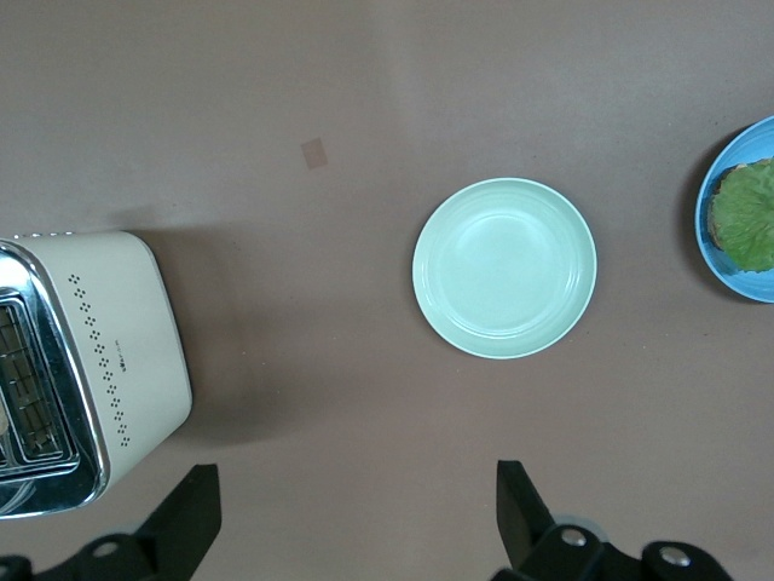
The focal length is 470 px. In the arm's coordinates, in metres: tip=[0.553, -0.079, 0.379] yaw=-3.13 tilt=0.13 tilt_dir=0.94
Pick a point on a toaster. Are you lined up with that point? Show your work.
Toaster: at (94, 387)
Spot straight below the gripper: (408, 284)
Error right in the image ≈ -0.271 m
Error up in the image ≈ -0.060 m
Image right, in the arm's axes = (cos(yaw), sin(yaw)) = (cos(-3.13), sin(-3.13)) = (-1.000, -0.012)
Image up, in the arm's axes = (-sin(yaw), cos(yaw)) = (0.012, -1.000)
Move = error right · image right + error up · image up = -0.271 · (-1.000, -0.012) + (-0.060) · (0.012, -1.000) = (0.270, 0.063) m
New position = tip + move = (0.553, -0.079) + (0.270, 0.063) = (0.823, -0.016) m
Length of the move = √(0.270² + 0.063²) = 0.277 m
Lined up (within 0.02 m)? 0.277 ≥ 0.02, so no
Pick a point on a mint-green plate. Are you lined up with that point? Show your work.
Mint-green plate: at (503, 254)
Spot straight below the gripper: (408, 284)
Error right in the image ≈ 0.108 m
Error up in the image ≈ 0.035 m
Image right, in the arm's axes = (cos(yaw), sin(yaw)) = (cos(-3.13), sin(-3.13)) = (-1.000, -0.012)
Image up, in the arm's axes = (-sin(yaw), cos(yaw)) = (0.012, -1.000)
Move = error right · image right + error up · image up = 0.108 · (-1.000, -0.012) + 0.035 · (0.012, -1.000) = (-0.108, -0.036) m
New position = tip + move = (0.553, -0.079) + (-0.108, -0.036) = (0.445, -0.115) m
Length of the move = √((-0.108)² + (-0.036)²) = 0.114 m
Lined up (within 0.02 m)? 0.114 ≥ 0.02, so no
